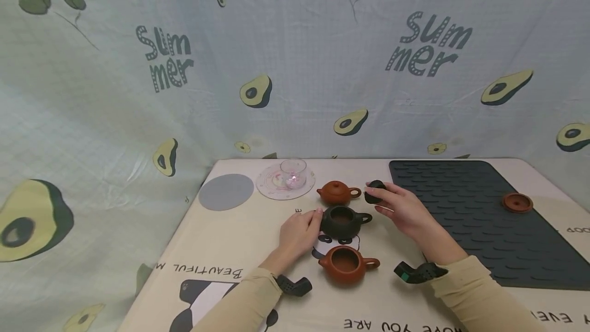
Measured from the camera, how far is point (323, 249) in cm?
48.6

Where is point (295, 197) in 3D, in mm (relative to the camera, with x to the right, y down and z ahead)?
(-4, 96, 609)

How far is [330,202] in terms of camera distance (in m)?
0.558

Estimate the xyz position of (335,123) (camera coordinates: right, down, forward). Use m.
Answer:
(0.109, -0.137, 0.632)

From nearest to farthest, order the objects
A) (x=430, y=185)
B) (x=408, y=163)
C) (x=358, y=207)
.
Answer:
1. (x=358, y=207)
2. (x=430, y=185)
3. (x=408, y=163)

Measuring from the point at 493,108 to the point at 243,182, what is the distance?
0.714 meters

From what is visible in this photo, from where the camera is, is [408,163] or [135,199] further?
[408,163]

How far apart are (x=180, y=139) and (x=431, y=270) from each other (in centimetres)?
60.8

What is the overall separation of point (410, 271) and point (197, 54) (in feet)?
2.203

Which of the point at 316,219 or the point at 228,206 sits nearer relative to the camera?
the point at 316,219

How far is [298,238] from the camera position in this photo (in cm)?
44.7

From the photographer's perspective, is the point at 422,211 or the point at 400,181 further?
the point at 400,181

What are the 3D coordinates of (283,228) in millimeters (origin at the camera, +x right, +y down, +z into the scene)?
(-31, 154, 493)

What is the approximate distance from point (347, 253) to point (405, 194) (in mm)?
188

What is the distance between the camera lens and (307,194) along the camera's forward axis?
0.617 m

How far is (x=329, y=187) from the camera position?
1.842ft

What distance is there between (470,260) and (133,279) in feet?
1.935

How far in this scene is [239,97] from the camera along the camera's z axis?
1.932ft

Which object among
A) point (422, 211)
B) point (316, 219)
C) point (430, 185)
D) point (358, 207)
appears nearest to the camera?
point (422, 211)

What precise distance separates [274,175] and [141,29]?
467 millimetres

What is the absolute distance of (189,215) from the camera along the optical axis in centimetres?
57.0

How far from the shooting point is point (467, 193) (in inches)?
23.13

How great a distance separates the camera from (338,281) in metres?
0.414
